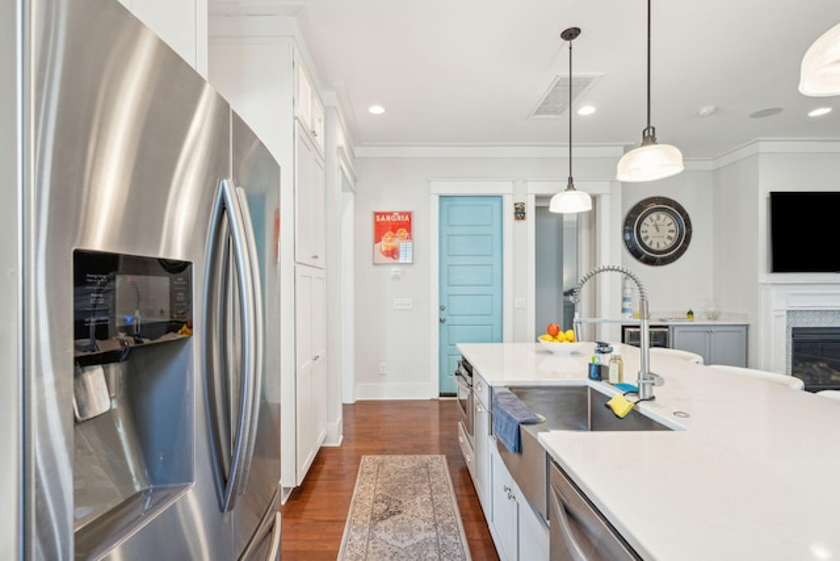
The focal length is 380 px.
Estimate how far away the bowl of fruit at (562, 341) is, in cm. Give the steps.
Edge pixels: (539, 336), (578, 349)
Actual span ≈ 25.6 cm
Span in pixels = √((578 - 539)² + (349 - 336)²) = 41 px
Distance from the camera = focal length · actual span / span in pixels = 380 · 25.6 / 41 = 237.3 cm
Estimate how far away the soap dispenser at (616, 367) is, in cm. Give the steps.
Edge pixels: (615, 346), (616, 383)
Actual span ≈ 15.5 cm
Span in pixels = √((616 - 615)² + (383 - 346)²) = 37 px
Distance from the camera = focal length · actual span / span in pixels = 380 · 15.5 / 37 = 159.2 cm
